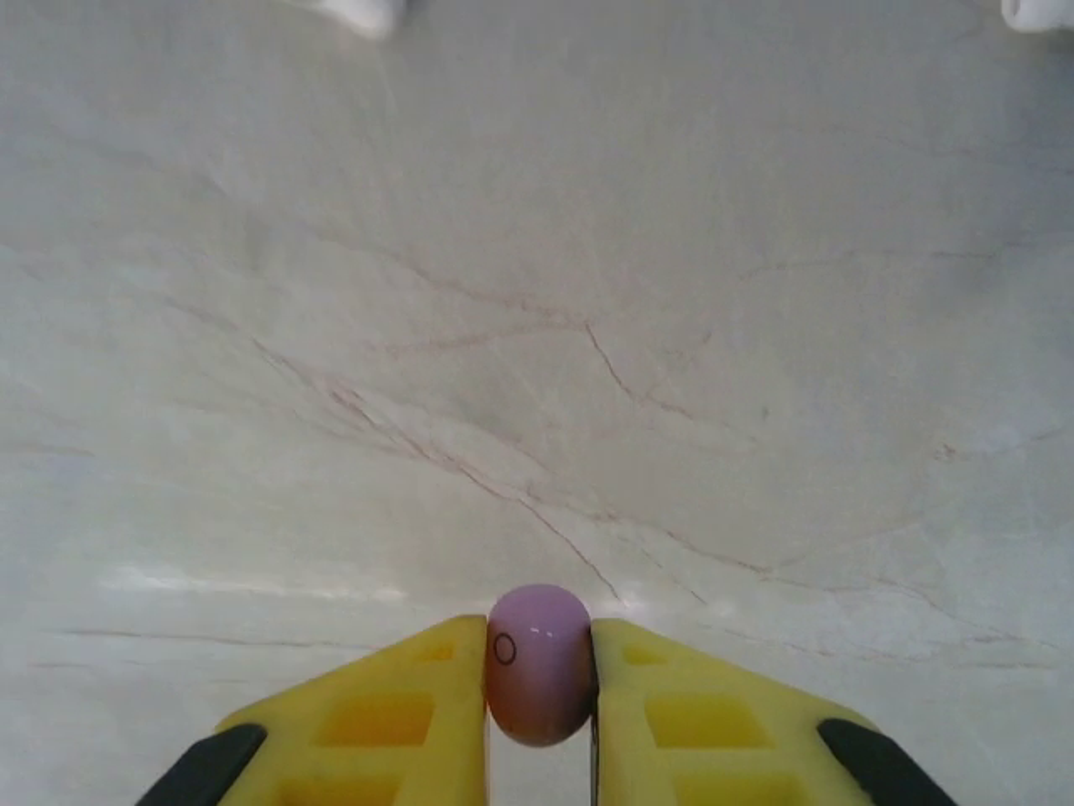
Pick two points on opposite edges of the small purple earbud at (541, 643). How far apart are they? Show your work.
Real size: about 1.9 cm
Edges: (541, 585), (541, 746)
Apparent size = 746 - 585 = 161 px
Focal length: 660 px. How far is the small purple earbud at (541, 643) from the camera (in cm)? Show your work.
Depth = focal length * real size / apparent size = 660 * 1.9 / 161 = 7.8 cm
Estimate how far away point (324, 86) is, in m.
0.121
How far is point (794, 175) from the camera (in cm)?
12.5
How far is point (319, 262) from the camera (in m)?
0.125
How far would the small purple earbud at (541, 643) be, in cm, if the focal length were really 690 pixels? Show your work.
Depth = focal length * real size / apparent size = 690 * 1.9 / 161 = 8.1 cm
